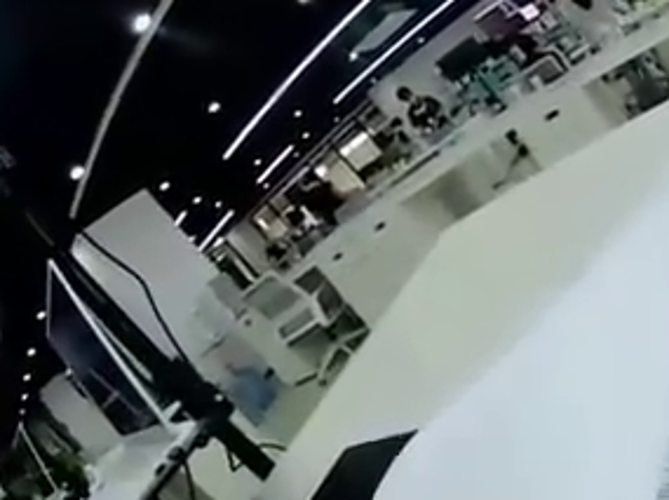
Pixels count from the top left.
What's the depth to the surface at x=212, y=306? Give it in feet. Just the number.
12.9
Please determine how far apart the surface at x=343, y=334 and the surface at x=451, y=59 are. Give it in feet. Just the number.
11.9
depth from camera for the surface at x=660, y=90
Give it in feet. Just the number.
11.6
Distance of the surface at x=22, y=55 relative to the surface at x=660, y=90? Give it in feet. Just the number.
15.7
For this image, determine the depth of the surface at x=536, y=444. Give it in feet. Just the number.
0.9
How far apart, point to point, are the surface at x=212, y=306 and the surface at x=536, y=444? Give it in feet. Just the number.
12.6
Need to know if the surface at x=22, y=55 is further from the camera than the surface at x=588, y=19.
Nope.
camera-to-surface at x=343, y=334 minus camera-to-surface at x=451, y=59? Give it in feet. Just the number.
-6.4
